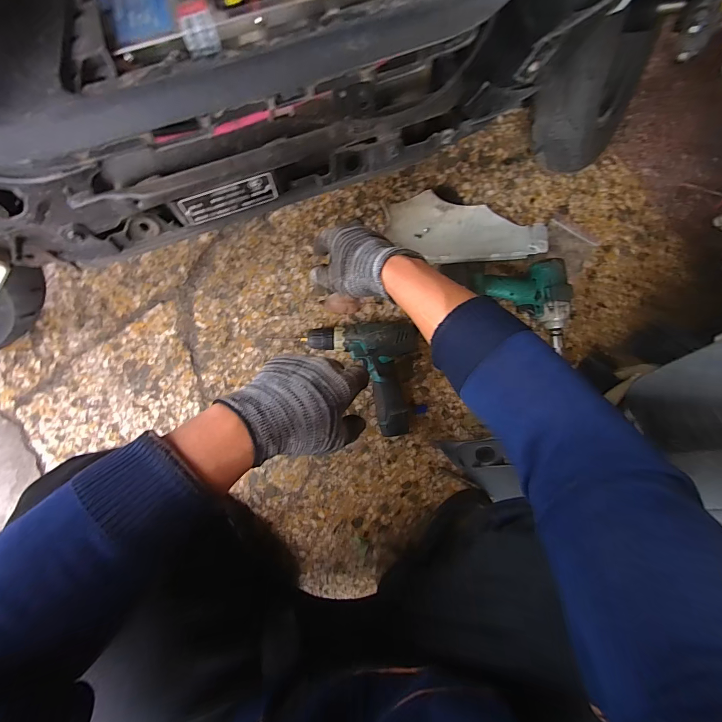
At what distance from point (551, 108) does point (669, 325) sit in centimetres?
43.2

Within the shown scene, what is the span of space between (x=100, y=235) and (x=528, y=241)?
0.626 meters

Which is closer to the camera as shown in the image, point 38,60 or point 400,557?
point 38,60

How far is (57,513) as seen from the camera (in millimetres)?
203

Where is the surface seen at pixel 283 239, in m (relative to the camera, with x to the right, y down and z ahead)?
(-0.146, -0.227, 0.636)

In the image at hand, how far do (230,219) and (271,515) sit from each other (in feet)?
1.623

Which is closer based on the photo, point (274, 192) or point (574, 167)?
point (274, 192)

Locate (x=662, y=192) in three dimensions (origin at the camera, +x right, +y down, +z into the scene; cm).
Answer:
(60.1, -33.6, 67.8)

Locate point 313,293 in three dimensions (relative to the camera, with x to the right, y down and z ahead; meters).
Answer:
(-0.089, -0.125, 0.636)

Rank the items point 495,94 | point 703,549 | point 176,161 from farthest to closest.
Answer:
point 495,94
point 176,161
point 703,549

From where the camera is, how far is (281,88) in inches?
10.54

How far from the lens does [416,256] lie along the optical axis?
1.163 feet

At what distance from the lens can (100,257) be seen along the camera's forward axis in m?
0.399

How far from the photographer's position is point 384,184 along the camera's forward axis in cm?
65.1

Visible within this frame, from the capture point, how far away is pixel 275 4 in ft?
0.975

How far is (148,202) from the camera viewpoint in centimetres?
36.4

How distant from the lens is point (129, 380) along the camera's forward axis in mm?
610

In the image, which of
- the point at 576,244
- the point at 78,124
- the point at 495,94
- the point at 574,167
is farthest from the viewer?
the point at 576,244

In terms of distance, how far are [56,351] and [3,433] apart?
6.57 inches

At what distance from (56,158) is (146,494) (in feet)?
0.851

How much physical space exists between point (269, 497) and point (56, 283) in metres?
0.547

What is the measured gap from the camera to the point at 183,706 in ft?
0.924

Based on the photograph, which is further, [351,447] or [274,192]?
[351,447]
